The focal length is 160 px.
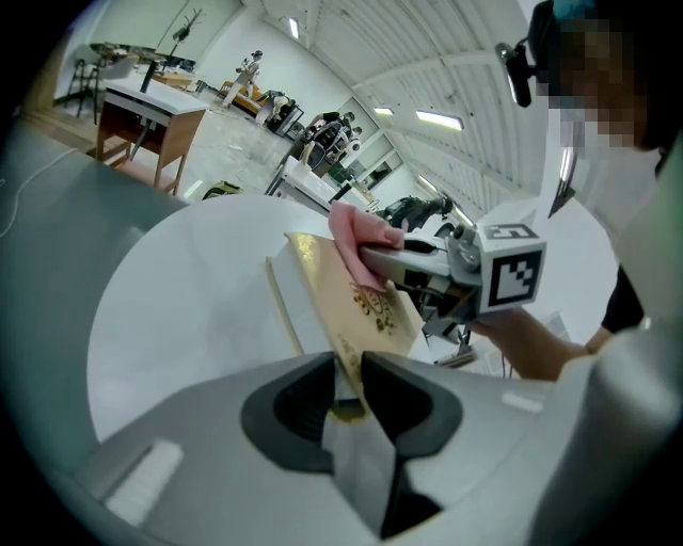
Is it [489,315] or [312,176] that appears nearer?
[489,315]

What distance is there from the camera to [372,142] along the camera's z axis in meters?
4.524

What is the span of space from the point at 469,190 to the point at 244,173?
4.972 metres

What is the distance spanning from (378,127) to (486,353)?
21.970 ft

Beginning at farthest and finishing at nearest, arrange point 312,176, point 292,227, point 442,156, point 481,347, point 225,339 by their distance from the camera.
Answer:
point 442,156 → point 481,347 → point 312,176 → point 292,227 → point 225,339

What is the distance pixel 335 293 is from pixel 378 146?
6.295 m

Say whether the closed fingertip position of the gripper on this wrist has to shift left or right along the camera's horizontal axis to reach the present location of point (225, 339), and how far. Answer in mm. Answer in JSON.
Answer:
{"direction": "left", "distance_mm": 92}

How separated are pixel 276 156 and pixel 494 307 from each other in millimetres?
4199

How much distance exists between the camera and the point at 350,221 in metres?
0.173

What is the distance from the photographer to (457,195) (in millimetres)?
3974

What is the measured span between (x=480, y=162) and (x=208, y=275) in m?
3.939

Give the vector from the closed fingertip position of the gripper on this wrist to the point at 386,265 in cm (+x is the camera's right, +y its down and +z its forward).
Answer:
(3.5, -6.1, 6.2)

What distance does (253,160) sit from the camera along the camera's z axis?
213.7 cm

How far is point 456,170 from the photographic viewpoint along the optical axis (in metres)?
3.190

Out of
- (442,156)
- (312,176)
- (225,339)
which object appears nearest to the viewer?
(225,339)

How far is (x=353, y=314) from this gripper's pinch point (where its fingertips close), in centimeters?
3.4

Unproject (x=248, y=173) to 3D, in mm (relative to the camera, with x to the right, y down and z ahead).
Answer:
(-1429, -1414, 1860)

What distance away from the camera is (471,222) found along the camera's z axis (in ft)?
13.007

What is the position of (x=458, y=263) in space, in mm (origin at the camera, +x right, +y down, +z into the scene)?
(114, -8, 146)

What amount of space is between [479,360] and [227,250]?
2.347 meters

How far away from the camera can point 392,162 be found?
4.846 meters

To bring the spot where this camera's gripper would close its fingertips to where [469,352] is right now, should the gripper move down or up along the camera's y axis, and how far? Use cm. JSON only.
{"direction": "down", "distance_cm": 92.1}

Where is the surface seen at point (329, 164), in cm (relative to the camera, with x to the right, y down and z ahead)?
(-36.5, -210.7, 278.8)

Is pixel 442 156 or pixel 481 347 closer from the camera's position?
pixel 481 347

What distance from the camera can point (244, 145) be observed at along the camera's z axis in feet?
7.087

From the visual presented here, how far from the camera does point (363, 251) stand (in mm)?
183

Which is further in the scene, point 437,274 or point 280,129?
point 280,129
